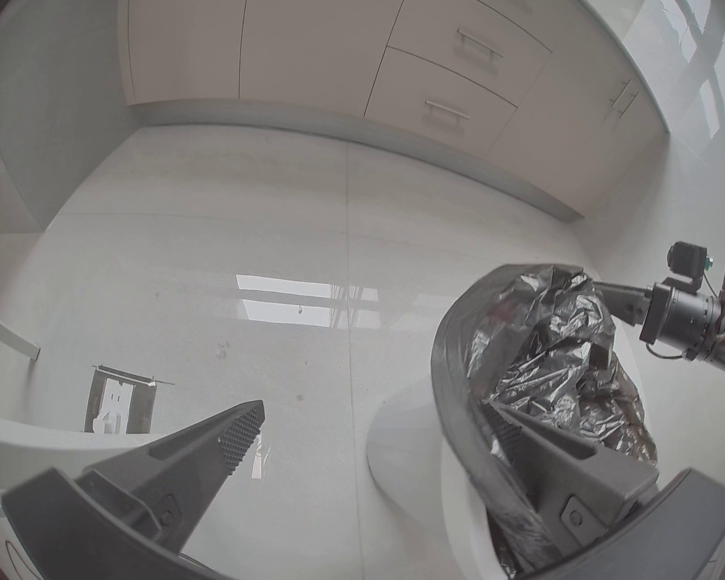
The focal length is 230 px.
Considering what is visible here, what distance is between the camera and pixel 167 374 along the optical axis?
252 mm

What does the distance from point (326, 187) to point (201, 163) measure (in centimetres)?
34.1

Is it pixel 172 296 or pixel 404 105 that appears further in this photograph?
pixel 404 105

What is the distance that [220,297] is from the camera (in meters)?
0.334

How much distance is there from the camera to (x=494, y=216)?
0.722 meters

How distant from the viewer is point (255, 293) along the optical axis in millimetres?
355

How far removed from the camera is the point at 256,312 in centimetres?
34.0

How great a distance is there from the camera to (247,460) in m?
0.229

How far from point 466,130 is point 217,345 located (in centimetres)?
86.9

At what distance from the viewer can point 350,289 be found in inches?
16.07

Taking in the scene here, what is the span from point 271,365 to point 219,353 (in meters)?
0.078

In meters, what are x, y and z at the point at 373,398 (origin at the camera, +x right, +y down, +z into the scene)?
(0.016, 0.160, 0.321)

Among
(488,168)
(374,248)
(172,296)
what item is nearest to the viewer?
(172,296)

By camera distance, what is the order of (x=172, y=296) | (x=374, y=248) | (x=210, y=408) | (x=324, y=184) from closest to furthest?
(x=210, y=408) < (x=172, y=296) < (x=374, y=248) < (x=324, y=184)

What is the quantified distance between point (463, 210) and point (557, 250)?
0.513m

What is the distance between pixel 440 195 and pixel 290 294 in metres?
0.562

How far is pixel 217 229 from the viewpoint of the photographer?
1.296 ft

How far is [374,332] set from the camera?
0.378 m

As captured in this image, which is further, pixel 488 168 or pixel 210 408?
pixel 488 168

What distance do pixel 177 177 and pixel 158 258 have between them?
0.833 ft

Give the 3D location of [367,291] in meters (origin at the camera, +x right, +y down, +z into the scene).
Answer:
(0.010, 0.002, 0.416)

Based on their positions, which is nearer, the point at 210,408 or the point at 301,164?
the point at 210,408

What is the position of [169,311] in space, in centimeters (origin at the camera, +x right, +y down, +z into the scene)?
(-30.0, 3.3, 29.6)
